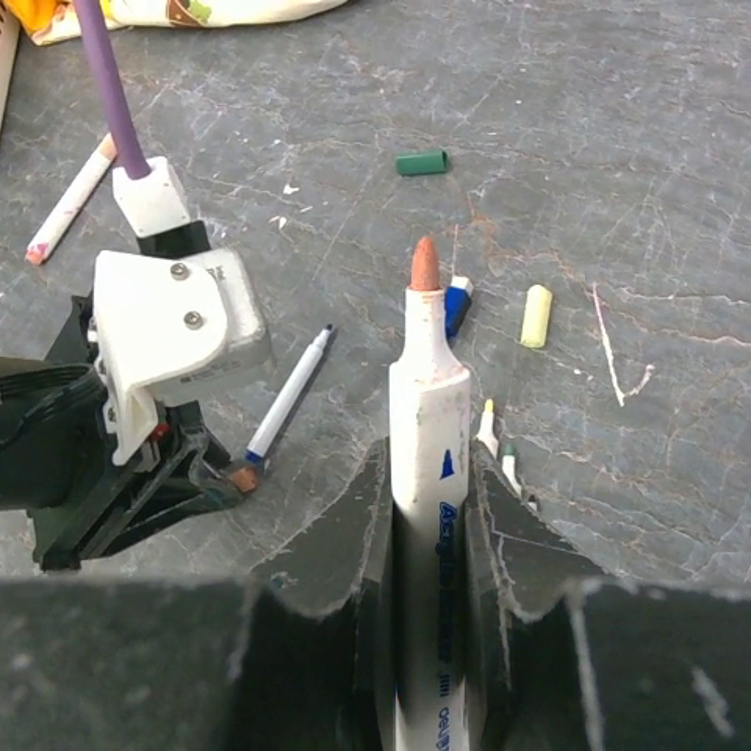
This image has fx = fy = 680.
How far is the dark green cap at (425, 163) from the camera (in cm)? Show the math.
Real span ≈ 3.4 cm
Edges: (394, 166), (449, 161)
Apparent span = √((449 − 394)² + (166 − 161)²) = 55 px
Depth = focal length × real span / apparent span = 680 × 3.4 / 55 = 42.0 cm
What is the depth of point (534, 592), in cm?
7.2
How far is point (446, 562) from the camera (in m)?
0.110
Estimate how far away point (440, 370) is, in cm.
10.3
